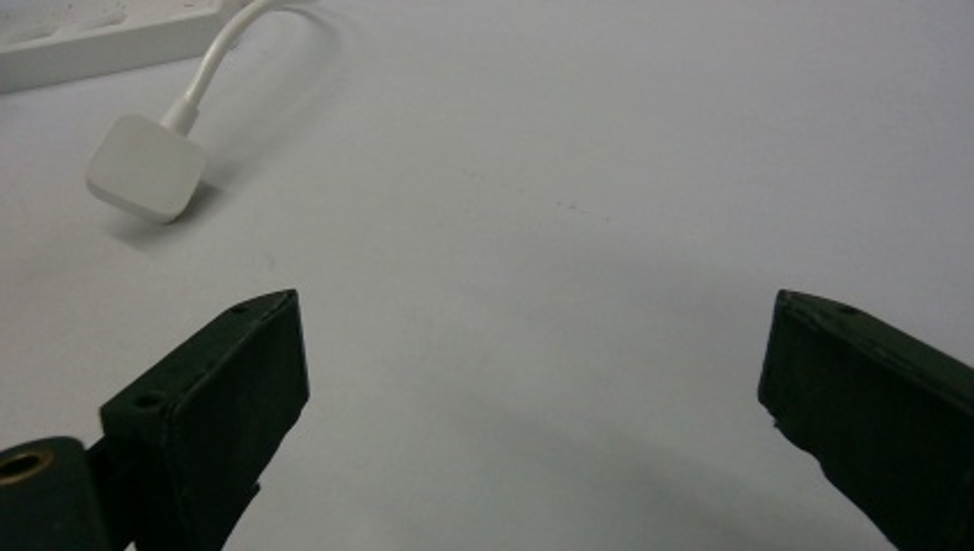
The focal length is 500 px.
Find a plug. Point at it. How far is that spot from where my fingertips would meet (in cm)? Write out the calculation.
Where the fingertips would meet: pixel (525, 304), depth ≈ 11.2 cm
Plug: pixel (148, 166), depth ≈ 20.1 cm
Ahead = object depth - fingertip depth = 20.1 - 11.2 = 8.9 cm
Right of the fingertips ≈ -14.6 cm
Down from the fingertips ≈ -5.1 cm
Distance = √(ahead² + right² + down²) = √(8.9² + (-14.6)² + (-5.1)²) = 17.8 cm
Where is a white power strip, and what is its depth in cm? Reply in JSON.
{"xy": [70, 40], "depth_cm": 31.2}
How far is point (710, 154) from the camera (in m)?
0.205
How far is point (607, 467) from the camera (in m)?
0.128
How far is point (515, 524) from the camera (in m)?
0.121
